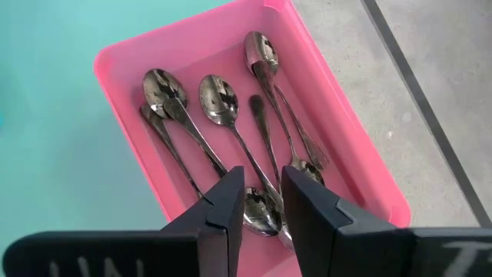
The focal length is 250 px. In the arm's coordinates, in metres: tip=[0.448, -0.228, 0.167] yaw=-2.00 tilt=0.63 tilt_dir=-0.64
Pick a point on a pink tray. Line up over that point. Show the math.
Pink tray: pixel (124, 70)
Where the gripper would land: (235, 196)
Offset right in the picture: about -0.104 m
Offset up in the picture: about 0.105 m
Picture right, in the arm's axes = (cos(yaw), sin(yaw)) = (cos(-2.00), sin(-2.00)) = (-0.416, -0.909)
Picture up, in the arm's axes = (-sin(yaw), cos(yaw)) = (0.909, -0.416)
Move = offset right * picture right + offset up * picture up = -0.104 * (-0.416, -0.909) + 0.105 * (0.909, -0.416) = (0.139, 0.051) m
Target = tip + move = (0.448, -0.228) + (0.139, 0.051) = (0.587, -0.177) m
Length of the move = sqrt(0.139^2 + 0.051^2) = 0.148 m
Already lined up (within 0.02 m)? 0.148 >= 0.02, so no
